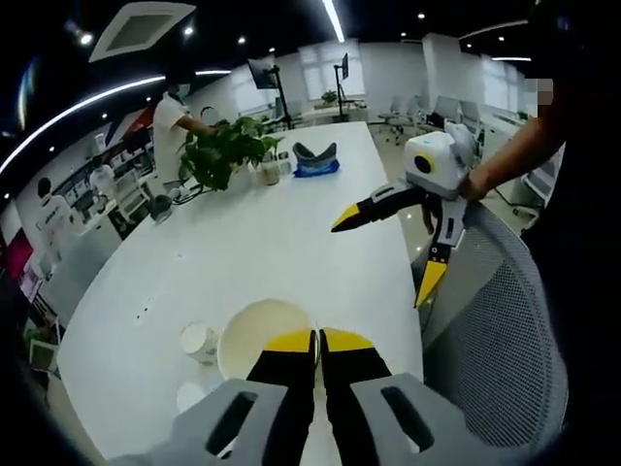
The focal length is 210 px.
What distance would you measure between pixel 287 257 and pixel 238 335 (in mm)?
319

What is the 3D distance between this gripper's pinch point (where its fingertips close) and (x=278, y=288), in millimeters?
267

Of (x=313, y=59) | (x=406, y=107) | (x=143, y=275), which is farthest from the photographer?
(x=313, y=59)

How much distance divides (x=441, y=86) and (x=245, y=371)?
5233mm

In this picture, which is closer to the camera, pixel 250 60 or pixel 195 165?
pixel 195 165

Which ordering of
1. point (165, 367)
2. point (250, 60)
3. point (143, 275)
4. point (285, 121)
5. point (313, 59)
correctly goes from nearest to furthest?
point (165, 367), point (143, 275), point (250, 60), point (285, 121), point (313, 59)

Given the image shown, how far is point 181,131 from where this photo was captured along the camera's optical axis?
3.435 feet

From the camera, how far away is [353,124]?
1546 millimetres

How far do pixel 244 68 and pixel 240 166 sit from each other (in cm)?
573.0

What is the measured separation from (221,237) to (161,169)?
1.060m

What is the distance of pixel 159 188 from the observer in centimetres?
236.2

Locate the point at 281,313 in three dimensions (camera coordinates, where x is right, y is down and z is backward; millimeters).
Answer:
(-22, 54, -129)

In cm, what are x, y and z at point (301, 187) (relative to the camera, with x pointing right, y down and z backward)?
(-4.8, -15.3, -70.2)

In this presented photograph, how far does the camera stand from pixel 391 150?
3.147 meters

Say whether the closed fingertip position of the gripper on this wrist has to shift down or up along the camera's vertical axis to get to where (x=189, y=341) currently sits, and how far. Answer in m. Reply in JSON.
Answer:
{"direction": "down", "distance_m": 0.100}

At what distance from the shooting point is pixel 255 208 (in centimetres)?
64.8

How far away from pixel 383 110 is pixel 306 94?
6.858ft

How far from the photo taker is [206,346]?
0.705ft

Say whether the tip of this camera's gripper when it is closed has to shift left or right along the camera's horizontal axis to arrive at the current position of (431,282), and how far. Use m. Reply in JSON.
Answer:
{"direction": "right", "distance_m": 0.120}

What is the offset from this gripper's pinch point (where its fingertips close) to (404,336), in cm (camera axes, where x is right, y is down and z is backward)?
(13.7, 10.7, -13.5)

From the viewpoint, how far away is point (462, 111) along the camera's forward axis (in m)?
2.034

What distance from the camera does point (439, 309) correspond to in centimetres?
27.7

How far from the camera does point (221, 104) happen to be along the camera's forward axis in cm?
468.2

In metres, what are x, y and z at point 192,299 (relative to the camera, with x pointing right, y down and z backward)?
(-0.272, 0.150, -0.380)

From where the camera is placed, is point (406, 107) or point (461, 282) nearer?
point (461, 282)

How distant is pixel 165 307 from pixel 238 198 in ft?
1.585

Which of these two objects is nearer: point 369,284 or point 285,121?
point 369,284
